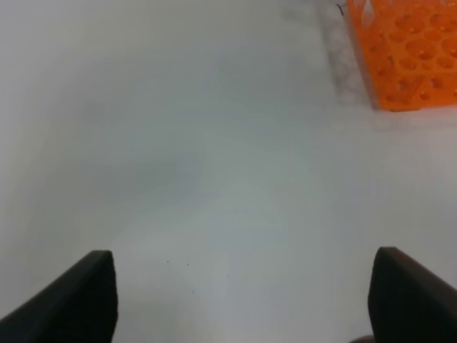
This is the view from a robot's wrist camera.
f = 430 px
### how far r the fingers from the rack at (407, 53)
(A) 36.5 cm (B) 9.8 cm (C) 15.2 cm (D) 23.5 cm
(A) 36.5 cm

